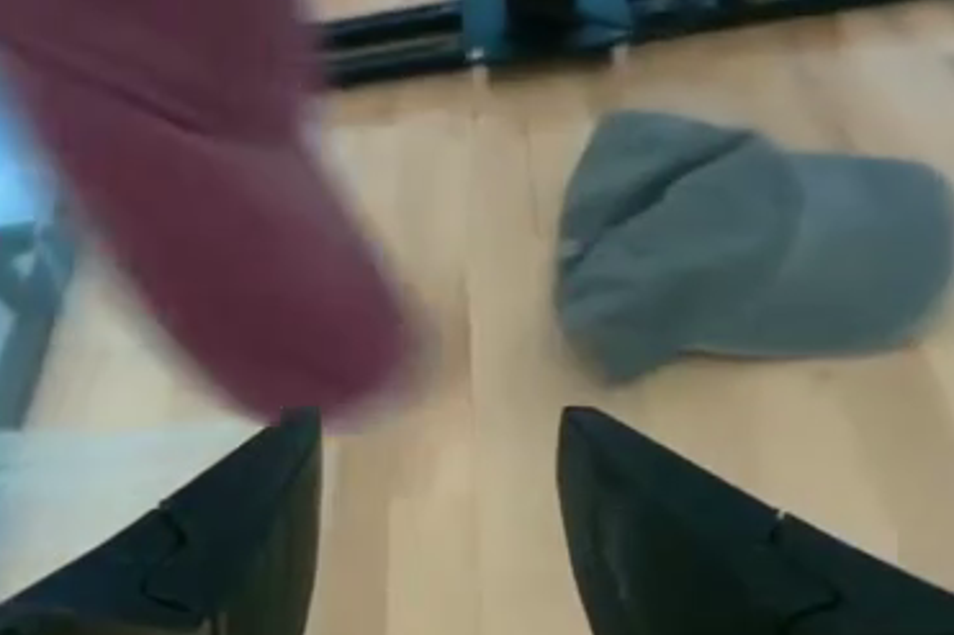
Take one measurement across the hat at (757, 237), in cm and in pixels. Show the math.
Physical size: about 12.0 cm
Opposite edges: (749, 356), (765, 138)
Apparent size = sqrt((765 - 749)^2 + (356 - 138)^2) = 219 px
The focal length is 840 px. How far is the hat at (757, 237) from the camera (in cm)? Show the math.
Depth = focal length * physical size / apparent size = 840 * 12.0 / 219 = 46.0 cm
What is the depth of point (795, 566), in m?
0.064
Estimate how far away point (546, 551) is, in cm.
40.6
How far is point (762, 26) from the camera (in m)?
0.607
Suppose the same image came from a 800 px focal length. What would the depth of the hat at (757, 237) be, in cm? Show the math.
Depth = focal length * physical size / apparent size = 800 * 12.0 / 219 = 43.8 cm
